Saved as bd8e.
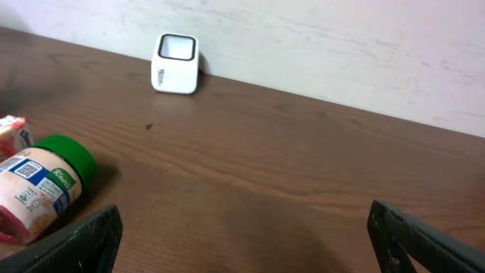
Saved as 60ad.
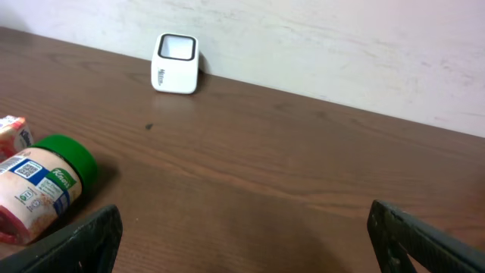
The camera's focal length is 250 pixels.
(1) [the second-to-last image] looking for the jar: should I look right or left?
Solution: left
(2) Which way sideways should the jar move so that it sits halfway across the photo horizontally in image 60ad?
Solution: right
